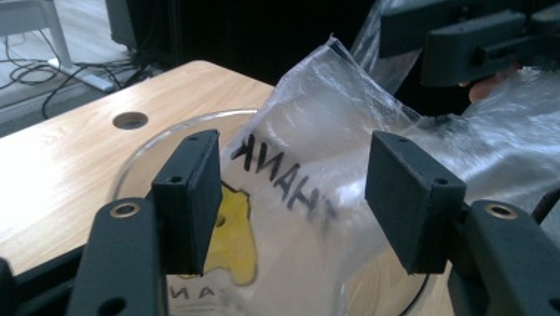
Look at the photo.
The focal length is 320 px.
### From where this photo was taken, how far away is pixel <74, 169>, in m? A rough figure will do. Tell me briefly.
Measured from the camera, pixel <74, 169> is 0.38 m away.

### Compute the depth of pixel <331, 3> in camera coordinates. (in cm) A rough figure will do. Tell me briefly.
From the viewpoint of this photo, pixel <331, 3> is 120 cm away.

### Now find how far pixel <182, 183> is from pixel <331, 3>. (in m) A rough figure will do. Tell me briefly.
distance from pixel <331, 3> to pixel <182, 183> is roughly 1.29 m

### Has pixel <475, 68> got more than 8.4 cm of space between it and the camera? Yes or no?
yes

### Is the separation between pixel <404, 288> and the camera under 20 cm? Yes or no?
yes

